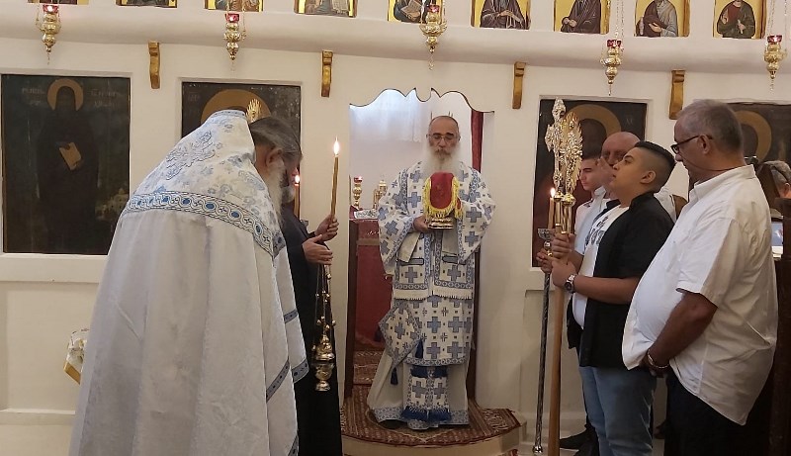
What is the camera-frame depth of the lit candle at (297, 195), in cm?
460.2
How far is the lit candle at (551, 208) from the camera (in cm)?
378.1
